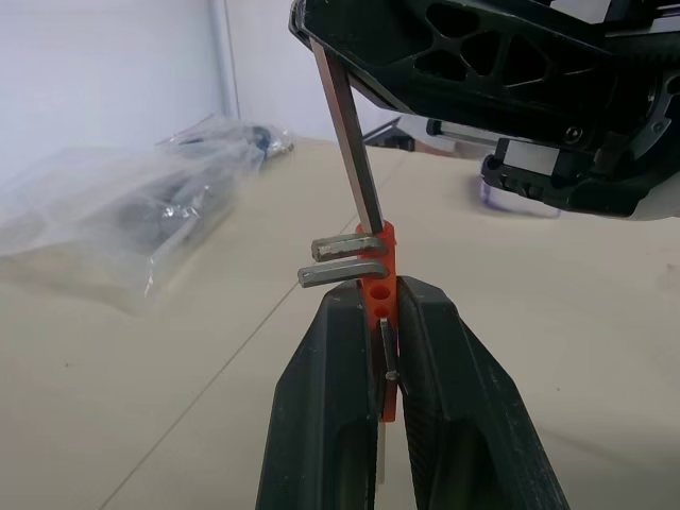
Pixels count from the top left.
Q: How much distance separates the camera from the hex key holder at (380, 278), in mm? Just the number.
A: 92
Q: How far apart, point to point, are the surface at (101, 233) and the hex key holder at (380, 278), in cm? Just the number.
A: 43
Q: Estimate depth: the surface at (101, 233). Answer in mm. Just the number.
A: 433
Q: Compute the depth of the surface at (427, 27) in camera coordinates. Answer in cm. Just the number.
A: 8
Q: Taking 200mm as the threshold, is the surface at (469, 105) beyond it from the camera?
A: No
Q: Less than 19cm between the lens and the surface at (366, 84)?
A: Yes
